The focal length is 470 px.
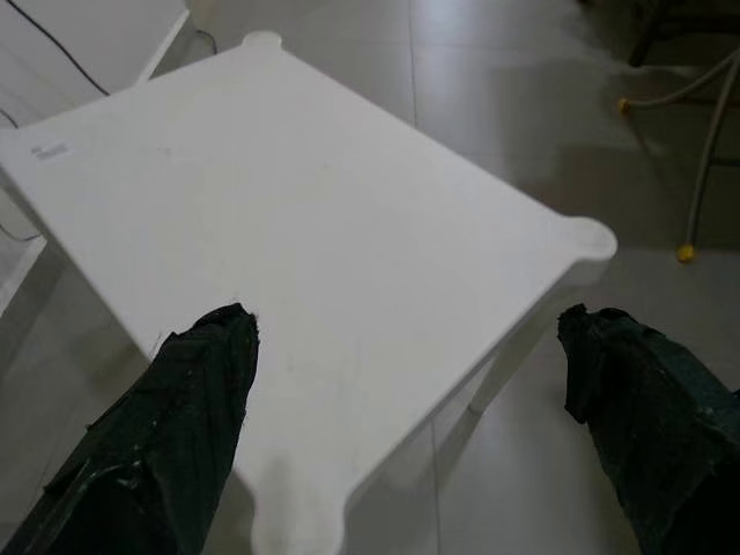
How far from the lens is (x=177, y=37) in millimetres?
1254

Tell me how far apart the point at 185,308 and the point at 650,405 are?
320 mm

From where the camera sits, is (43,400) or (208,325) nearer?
(208,325)

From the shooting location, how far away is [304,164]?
17.81 inches

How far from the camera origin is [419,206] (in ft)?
1.38

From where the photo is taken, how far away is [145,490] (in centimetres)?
6.0

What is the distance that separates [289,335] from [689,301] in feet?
2.79

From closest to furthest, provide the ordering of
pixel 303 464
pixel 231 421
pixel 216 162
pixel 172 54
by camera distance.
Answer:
1. pixel 231 421
2. pixel 303 464
3. pixel 216 162
4. pixel 172 54

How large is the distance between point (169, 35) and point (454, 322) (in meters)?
1.24

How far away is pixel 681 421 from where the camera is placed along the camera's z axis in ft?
0.22

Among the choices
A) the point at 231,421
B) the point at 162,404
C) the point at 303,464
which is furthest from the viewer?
the point at 303,464

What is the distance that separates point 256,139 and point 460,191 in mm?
211

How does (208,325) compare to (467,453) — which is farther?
(467,453)

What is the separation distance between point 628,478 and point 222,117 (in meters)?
0.50

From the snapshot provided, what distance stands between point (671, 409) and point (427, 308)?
0.28 meters

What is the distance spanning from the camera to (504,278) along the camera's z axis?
1.218 ft

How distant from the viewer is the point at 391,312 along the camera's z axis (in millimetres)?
344

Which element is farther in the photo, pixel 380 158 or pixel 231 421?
pixel 380 158

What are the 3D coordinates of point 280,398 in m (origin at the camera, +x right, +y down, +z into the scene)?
(-0.055, 0.076, 0.298)

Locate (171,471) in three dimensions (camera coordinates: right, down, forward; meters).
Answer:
(-0.027, 0.027, 0.065)

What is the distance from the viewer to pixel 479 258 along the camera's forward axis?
0.38 metres

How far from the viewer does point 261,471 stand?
269 millimetres

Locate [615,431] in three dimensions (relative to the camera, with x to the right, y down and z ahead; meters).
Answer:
(0.045, 0.028, 0.085)
